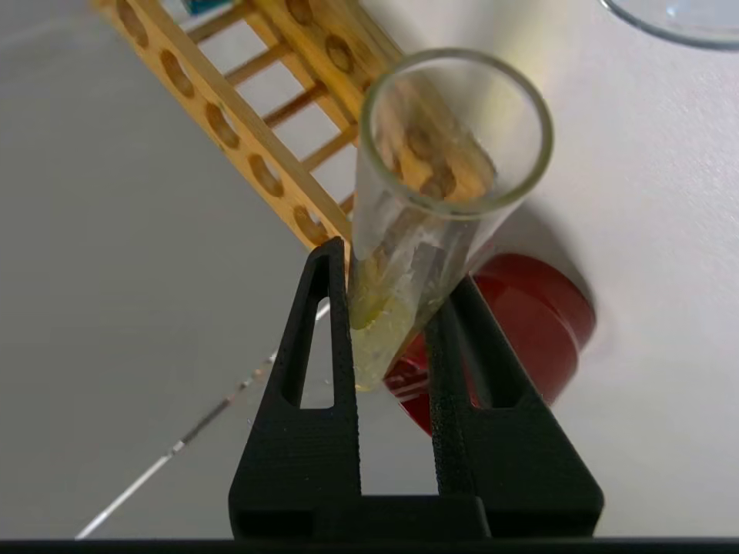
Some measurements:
camera range to the spot at (469, 433) (centimeters): 7.9
the spot at (18, 86) camera range (centimeters): 37.4
real distance the spot at (18, 86) to the spot at (108, 121) (centimeters): 7.1
lens-to-spot at (108, 121) distance (centimeters): 39.4
